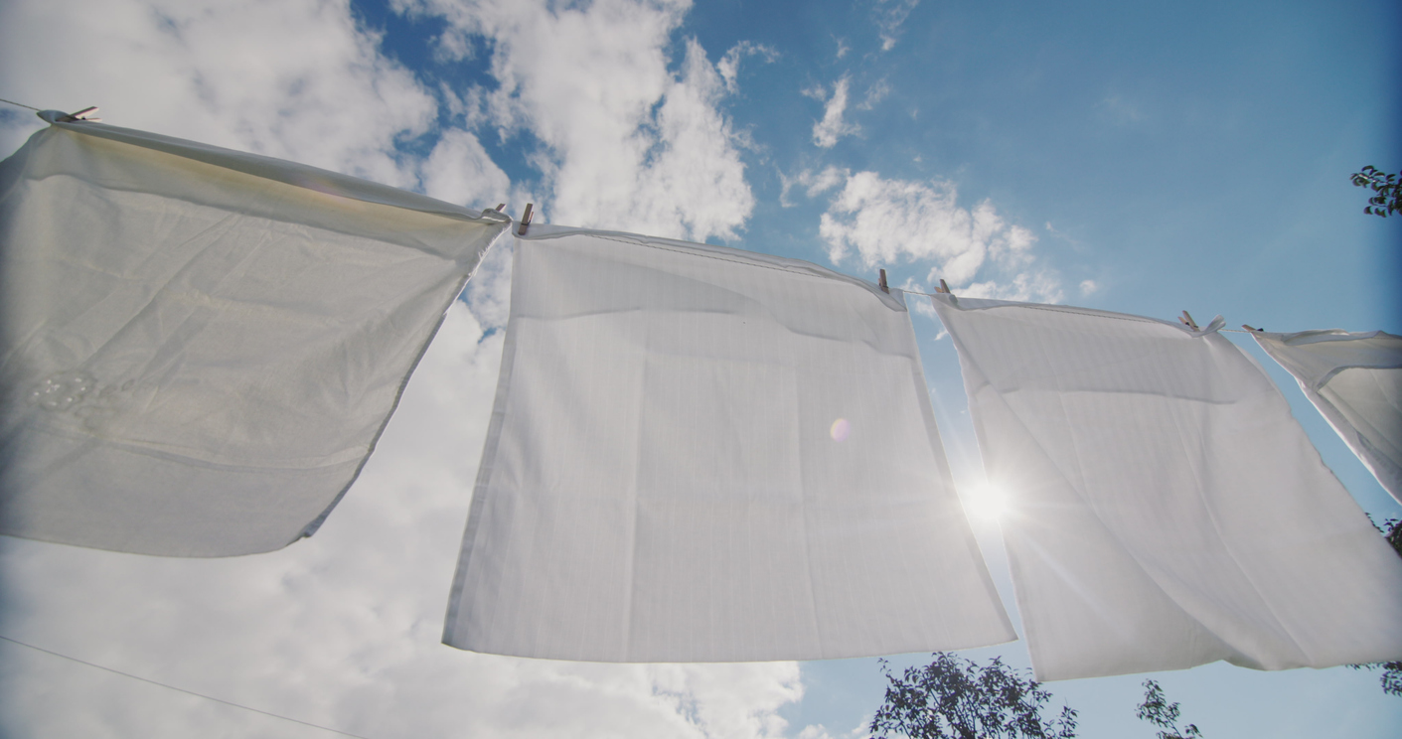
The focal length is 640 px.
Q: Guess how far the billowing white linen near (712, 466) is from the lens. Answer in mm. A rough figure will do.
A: The billowing white linen near (712, 466) is at a depth of 691 millimetres.
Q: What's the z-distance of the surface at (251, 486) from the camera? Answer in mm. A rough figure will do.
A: The z-distance from the camera to the surface at (251, 486) is 594 millimetres.
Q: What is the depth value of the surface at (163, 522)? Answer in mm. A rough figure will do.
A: The surface at (163, 522) sits 563 millimetres from the camera.
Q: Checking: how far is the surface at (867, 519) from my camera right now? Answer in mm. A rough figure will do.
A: The camera is separated from the surface at (867, 519) by 697 millimetres.
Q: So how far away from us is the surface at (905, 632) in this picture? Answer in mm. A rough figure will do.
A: The surface at (905, 632) appears at a camera distance of 631 millimetres.
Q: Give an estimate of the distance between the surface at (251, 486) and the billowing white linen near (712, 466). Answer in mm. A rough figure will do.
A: Measured point to point, the surface at (251, 486) and the billowing white linen near (712, 466) are 438 millimetres apart.
